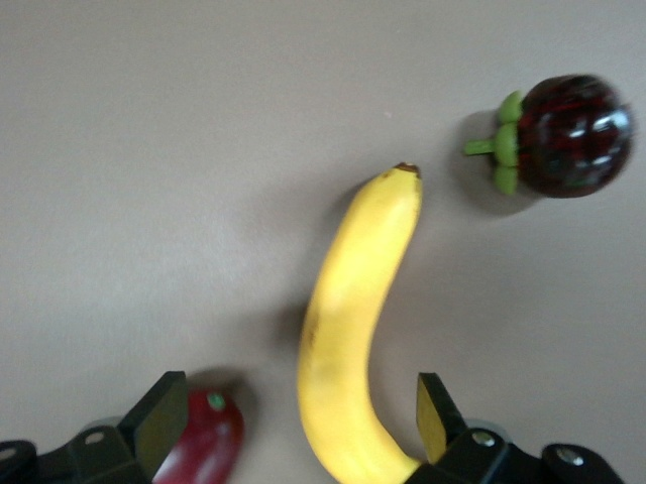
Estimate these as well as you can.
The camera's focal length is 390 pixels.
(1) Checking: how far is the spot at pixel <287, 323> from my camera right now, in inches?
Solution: Around 9 inches
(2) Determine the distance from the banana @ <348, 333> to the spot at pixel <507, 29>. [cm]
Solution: Around 20 centimetres
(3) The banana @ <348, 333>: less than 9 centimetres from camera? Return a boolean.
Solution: False
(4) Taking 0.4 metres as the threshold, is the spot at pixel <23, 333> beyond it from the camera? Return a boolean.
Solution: False
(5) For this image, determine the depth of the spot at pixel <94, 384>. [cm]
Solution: Around 23 centimetres
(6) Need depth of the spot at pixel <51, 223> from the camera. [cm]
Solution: Around 23 centimetres
